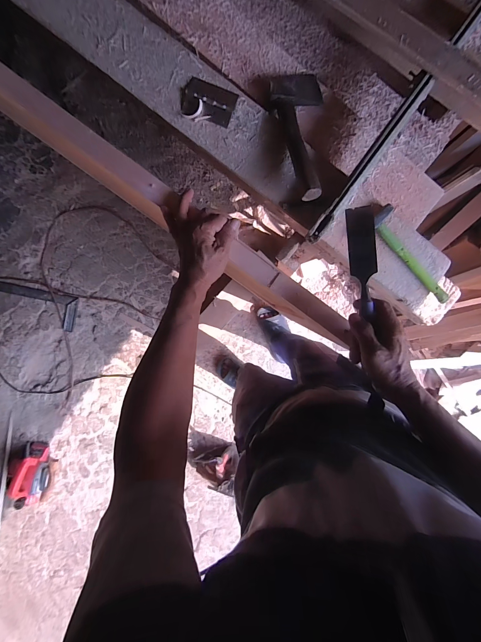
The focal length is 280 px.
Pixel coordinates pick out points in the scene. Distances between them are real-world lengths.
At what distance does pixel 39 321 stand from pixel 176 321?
117.8cm

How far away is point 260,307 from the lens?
127.1 cm

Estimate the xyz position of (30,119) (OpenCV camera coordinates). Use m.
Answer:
(-0.858, -0.830, 1.132)

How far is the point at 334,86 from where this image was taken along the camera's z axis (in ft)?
1.97

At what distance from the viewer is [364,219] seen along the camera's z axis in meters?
0.39

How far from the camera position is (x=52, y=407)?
1312 millimetres

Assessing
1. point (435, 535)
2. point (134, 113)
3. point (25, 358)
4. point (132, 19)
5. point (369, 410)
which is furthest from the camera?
point (25, 358)

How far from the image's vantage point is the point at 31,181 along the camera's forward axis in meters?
1.20

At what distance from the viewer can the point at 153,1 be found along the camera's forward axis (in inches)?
21.53

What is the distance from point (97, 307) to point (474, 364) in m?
1.69

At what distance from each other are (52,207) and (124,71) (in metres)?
0.88

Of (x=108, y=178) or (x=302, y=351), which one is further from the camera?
(x=108, y=178)

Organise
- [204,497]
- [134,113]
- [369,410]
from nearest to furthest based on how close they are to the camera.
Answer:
[369,410] → [134,113] → [204,497]

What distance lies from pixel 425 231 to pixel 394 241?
53.6 centimetres

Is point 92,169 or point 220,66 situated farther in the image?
point 92,169

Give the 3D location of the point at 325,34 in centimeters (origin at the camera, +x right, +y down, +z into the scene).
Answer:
(18.9, -63.7, 58.9)

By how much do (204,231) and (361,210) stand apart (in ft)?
0.75

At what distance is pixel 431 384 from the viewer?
122.6cm

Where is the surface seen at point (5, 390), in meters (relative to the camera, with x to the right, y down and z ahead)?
(-1.040, 0.305, 1.272)

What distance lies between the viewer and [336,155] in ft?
1.92

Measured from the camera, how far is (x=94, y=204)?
1.22 meters

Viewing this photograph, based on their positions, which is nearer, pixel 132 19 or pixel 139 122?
pixel 132 19

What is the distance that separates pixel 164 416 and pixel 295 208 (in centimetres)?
46.7
